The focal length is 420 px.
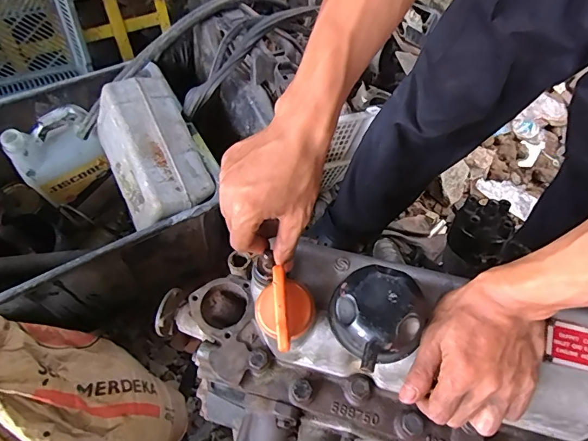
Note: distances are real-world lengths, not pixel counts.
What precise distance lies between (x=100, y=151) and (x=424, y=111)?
645mm

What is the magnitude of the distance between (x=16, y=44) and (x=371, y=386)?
0.903 metres

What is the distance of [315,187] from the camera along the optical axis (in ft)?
1.126

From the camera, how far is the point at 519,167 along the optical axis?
4.251ft

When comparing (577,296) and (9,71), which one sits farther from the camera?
(9,71)

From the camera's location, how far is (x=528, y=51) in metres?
0.528

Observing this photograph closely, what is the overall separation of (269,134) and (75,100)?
0.719 m

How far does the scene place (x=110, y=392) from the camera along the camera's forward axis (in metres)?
0.699

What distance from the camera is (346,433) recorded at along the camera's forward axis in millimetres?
424

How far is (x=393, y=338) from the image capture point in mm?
334

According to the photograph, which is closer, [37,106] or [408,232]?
[37,106]

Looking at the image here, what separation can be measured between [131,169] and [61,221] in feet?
1.304

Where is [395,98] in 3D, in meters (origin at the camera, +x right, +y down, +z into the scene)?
(0.179, -0.214, 0.738)

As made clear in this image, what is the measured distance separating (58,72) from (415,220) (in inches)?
36.90

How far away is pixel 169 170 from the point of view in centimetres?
73.9

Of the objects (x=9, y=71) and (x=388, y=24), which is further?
(x=9, y=71)

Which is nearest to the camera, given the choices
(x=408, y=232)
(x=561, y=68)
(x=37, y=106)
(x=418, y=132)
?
(x=561, y=68)

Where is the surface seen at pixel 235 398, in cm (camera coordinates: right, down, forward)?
(-7.2, 21.9, 51.6)

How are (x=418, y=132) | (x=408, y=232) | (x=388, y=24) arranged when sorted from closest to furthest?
(x=388, y=24), (x=418, y=132), (x=408, y=232)

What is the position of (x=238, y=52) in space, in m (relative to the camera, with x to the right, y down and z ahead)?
(-0.102, -0.310, 0.774)

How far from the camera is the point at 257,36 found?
78.7cm

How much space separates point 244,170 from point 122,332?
804mm

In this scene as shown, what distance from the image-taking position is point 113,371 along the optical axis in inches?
28.62
